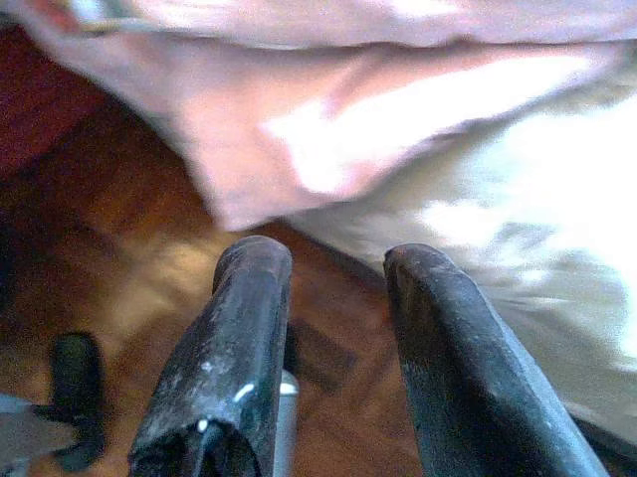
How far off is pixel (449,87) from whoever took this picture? 20.5 centimetres.
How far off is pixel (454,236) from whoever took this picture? 26.1 centimetres.
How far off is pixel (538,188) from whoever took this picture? 24.4 centimetres.
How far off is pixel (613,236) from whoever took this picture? 24.7 centimetres.
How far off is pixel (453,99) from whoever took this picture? 20.6 centimetres.
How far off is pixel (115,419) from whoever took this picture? 59.4 centimetres.
